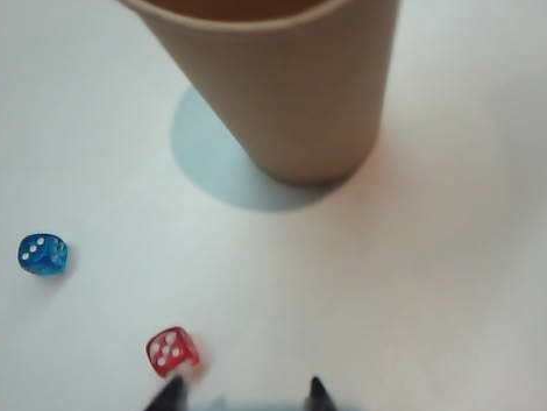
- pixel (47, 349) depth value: 18.4 cm.
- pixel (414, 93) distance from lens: 19.7 cm.
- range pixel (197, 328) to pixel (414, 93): 11.6 cm.
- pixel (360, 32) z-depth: 11.4 cm.
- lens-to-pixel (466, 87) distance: 19.3 cm.
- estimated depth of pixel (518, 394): 15.1 cm.
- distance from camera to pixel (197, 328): 17.7 cm.
